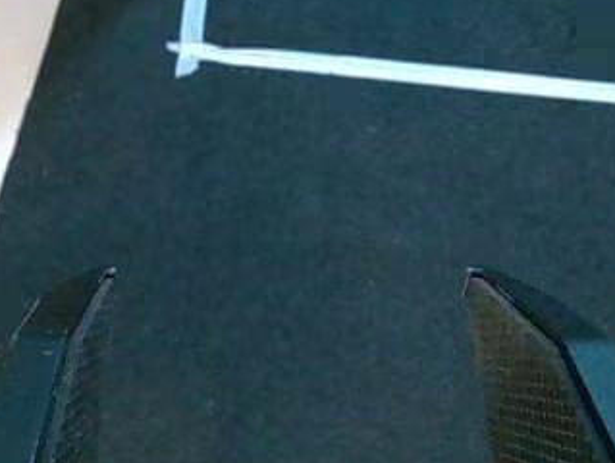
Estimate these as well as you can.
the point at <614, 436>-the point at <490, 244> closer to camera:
The point at <614, 436>.
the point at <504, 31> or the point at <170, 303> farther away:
The point at <504, 31>.
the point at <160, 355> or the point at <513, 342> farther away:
The point at <160, 355>.
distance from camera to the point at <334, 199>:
0.919 m.
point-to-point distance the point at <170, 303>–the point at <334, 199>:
0.229 m.
